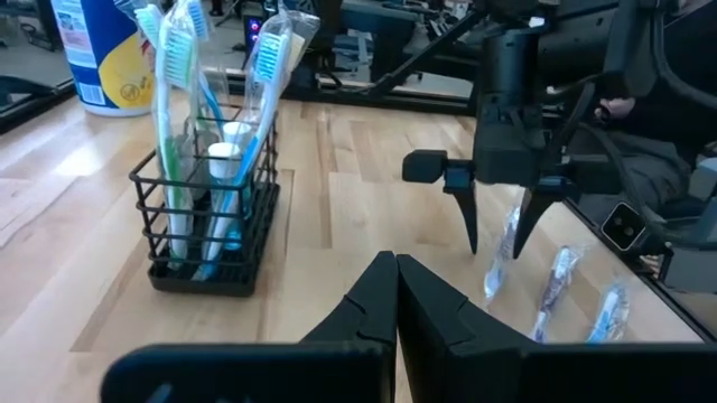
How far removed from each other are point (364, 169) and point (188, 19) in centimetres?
33.0

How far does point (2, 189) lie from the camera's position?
0.356 m

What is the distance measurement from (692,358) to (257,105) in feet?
0.878

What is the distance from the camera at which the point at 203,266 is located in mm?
284

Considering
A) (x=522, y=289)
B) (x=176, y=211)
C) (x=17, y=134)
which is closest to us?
(x=176, y=211)

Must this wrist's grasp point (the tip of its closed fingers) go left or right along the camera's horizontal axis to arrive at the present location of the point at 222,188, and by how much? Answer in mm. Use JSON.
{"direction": "left", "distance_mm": 103}

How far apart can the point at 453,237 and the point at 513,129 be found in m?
0.150

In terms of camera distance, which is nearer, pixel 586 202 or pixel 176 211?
pixel 176 211

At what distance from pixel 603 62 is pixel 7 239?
488 millimetres

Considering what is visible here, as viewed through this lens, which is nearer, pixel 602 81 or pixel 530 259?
pixel 602 81

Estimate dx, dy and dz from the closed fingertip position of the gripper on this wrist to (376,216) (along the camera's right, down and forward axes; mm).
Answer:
(7, -6, 306)

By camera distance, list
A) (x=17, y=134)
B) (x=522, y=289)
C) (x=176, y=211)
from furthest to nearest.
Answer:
(x=17, y=134)
(x=522, y=289)
(x=176, y=211)

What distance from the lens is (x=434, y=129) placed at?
674mm

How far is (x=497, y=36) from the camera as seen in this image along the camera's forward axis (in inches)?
11.58

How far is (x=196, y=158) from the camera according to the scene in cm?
25.5

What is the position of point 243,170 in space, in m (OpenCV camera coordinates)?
(-0.083, -0.024, 0.255)

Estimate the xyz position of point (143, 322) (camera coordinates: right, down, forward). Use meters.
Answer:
(-0.158, 0.086, 0.261)

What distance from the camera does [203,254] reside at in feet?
0.916

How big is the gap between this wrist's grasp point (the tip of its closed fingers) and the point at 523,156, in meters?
0.205

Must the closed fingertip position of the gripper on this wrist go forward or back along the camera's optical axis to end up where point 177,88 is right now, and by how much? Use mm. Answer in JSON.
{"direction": "forward", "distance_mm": 100}

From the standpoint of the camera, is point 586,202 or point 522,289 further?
point 586,202

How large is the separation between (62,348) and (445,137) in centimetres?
58.1

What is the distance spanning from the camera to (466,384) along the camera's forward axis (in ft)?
0.171

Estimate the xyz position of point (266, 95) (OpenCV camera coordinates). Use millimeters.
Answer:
(-69, -79, 260)

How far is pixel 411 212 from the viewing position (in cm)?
43.2

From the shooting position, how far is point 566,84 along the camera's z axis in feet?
0.908

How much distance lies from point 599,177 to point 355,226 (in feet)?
0.758
